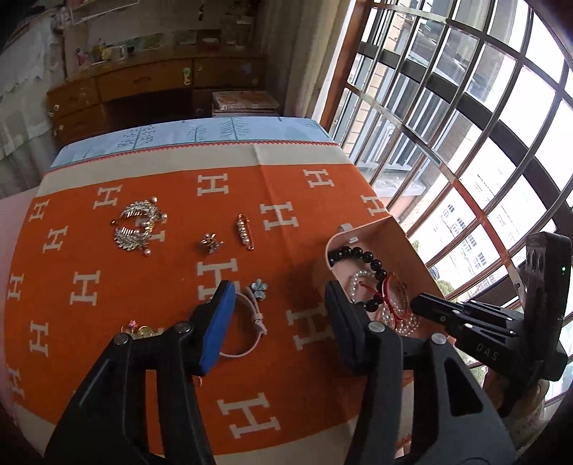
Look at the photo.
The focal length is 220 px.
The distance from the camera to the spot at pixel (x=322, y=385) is 17.4 cm.
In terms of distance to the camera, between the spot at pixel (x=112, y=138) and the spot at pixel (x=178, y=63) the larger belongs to the spot at pixel (x=178, y=63).
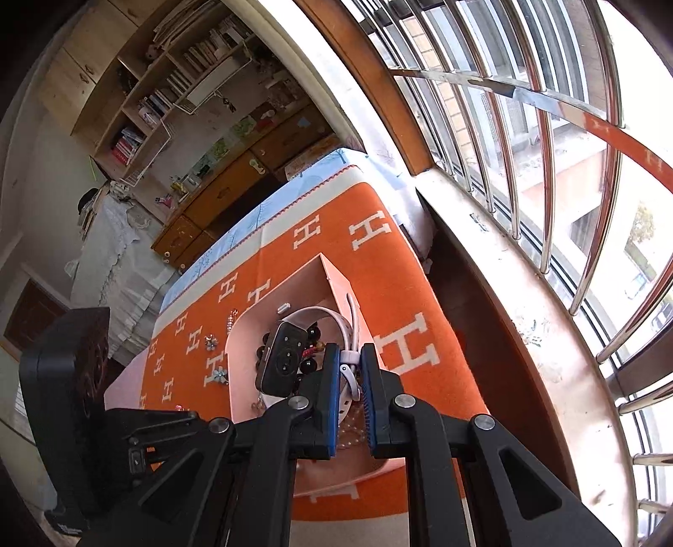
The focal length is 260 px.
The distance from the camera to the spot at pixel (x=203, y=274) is 52.0 cm.
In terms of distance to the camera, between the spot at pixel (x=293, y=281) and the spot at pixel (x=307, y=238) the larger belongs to the spot at pixel (x=307, y=238).
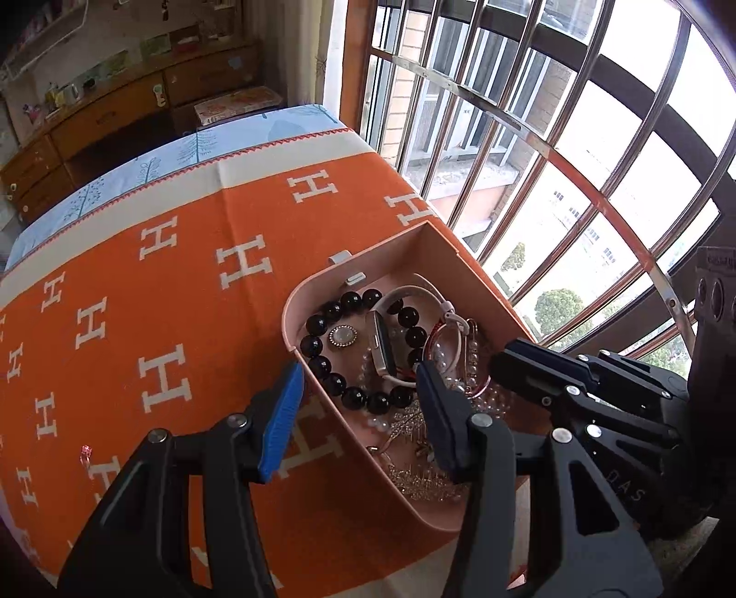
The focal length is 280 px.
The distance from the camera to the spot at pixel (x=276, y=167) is 30.0 cm.
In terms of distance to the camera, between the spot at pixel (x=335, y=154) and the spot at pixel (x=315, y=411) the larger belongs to the spot at pixel (x=335, y=154).
